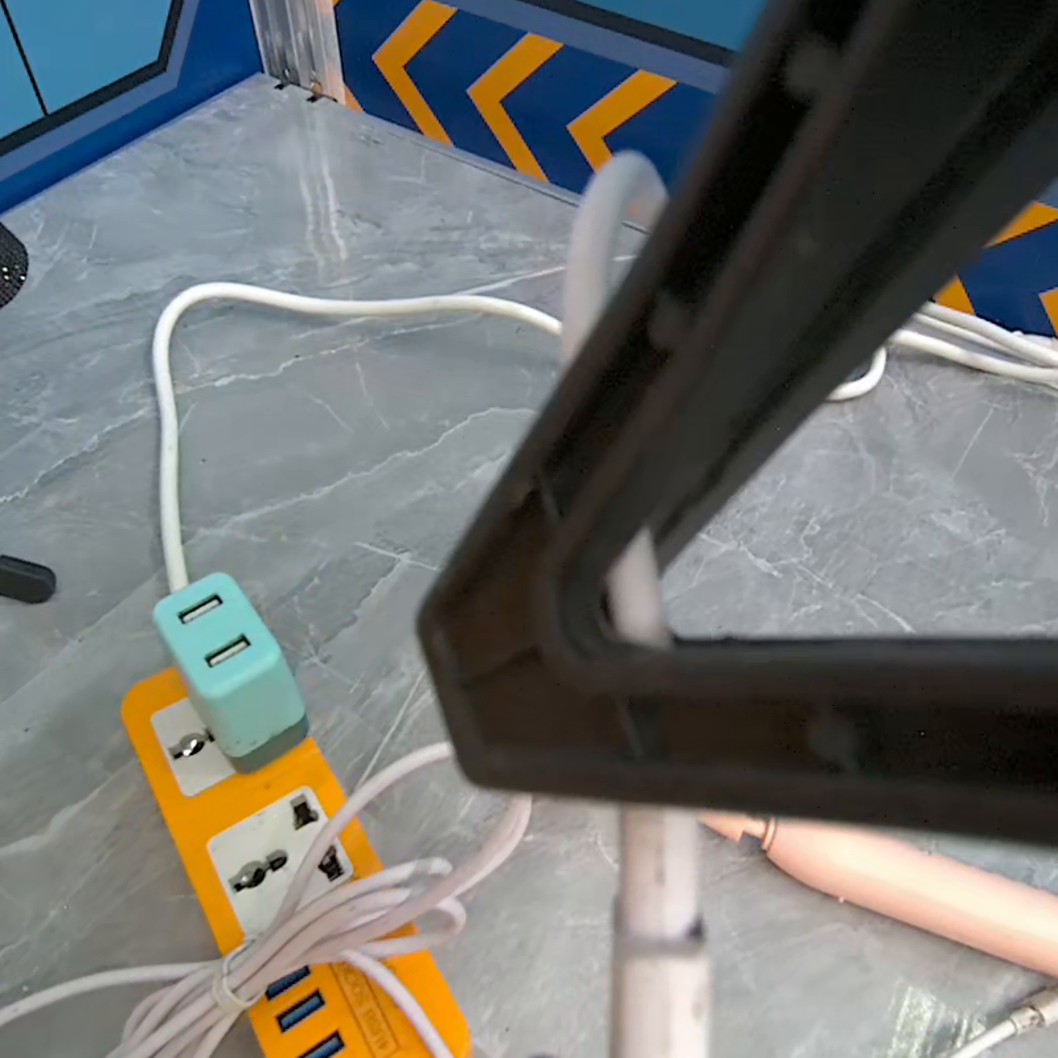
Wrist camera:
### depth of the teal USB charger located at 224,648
260 mm

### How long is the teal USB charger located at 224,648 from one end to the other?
56 mm

